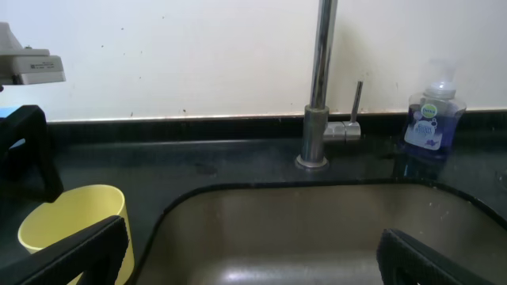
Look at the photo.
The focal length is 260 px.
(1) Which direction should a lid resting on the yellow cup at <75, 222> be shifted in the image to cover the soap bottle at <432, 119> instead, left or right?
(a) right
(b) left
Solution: a
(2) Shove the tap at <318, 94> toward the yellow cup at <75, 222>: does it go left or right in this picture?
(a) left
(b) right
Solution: a
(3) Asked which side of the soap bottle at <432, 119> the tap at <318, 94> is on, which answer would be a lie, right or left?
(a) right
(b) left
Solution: a
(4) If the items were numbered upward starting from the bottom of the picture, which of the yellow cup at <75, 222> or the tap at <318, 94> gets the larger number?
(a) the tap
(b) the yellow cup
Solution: a
